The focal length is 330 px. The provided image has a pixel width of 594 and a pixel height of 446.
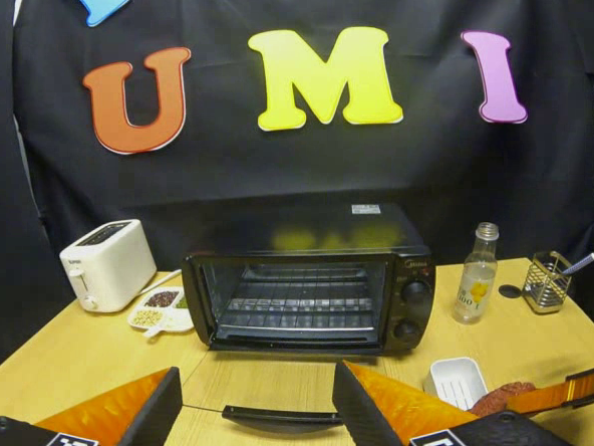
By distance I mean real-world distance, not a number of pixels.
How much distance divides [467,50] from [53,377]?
3.808 ft

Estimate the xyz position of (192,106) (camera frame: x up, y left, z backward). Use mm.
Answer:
(313, 238, -679)

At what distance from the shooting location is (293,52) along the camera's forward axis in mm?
642

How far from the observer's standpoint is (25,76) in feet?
1.85

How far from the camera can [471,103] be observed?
0.65 meters

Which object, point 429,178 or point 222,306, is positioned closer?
point 222,306

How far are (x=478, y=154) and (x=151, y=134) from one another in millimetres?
793

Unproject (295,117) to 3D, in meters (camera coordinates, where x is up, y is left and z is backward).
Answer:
(0.270, -0.001, -0.686)

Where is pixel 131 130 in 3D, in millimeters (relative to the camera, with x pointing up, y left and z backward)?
(264, 394, -676)

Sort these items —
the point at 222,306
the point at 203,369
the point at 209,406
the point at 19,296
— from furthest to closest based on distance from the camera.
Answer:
the point at 19,296 > the point at 222,306 > the point at 203,369 > the point at 209,406

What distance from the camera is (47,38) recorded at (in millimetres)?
546

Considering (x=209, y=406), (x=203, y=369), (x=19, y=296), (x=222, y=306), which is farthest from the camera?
(x=19, y=296)

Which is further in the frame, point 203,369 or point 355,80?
point 355,80

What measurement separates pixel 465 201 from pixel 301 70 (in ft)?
1.71

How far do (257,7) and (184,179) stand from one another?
0.52 meters

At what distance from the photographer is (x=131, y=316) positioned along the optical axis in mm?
509

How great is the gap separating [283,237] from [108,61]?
27.69 inches

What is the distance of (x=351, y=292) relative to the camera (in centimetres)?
51.0

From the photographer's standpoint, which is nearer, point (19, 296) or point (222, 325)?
point (222, 325)

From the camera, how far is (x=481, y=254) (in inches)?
17.07

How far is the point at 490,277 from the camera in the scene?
42.6cm

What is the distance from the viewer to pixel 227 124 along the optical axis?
0.69 meters

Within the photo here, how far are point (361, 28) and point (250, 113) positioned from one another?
363 millimetres
